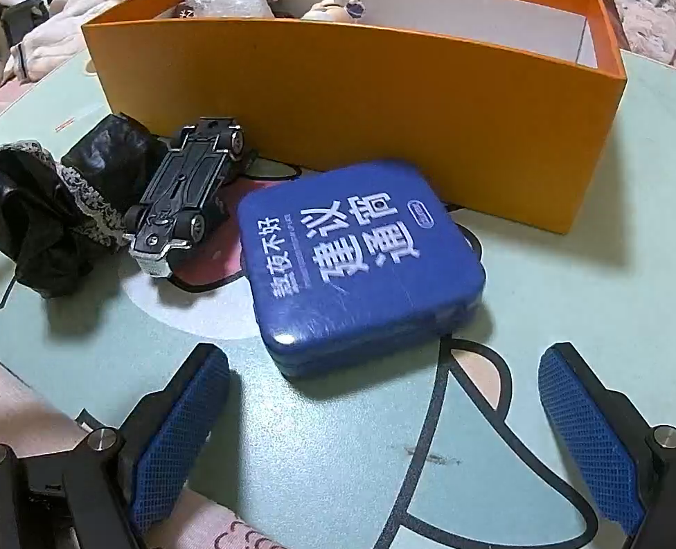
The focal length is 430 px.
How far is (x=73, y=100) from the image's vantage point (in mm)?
256

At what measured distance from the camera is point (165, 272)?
0.452 feet

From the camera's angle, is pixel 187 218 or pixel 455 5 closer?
pixel 187 218

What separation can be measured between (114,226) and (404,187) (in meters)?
0.107

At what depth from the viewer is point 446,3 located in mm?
204

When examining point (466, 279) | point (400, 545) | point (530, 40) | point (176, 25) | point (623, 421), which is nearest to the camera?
point (623, 421)

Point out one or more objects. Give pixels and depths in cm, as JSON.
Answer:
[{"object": "pale green lap table", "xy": [660, 270], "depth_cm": 12.7}, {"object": "blue rounded tin", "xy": [358, 266], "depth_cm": 11.7}, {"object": "black toy car", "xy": [190, 193], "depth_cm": 14.1}, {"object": "orange rectangular cardboard box", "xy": [362, 103], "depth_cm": 13.5}]

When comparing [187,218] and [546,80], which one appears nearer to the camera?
[546,80]

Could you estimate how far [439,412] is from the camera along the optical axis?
112 mm

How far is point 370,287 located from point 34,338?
0.442ft

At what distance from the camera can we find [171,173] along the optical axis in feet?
0.483

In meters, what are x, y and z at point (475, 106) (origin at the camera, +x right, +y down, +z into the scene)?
(0.042, -0.051, 0.119)

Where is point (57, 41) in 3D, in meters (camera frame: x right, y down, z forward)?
(-0.638, -0.485, 0.686)

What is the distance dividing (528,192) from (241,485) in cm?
13.0

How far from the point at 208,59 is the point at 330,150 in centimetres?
6.1

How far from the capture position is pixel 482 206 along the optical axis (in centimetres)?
14.9

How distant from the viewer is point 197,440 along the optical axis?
9.6 centimetres

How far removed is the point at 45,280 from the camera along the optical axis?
0.435 ft
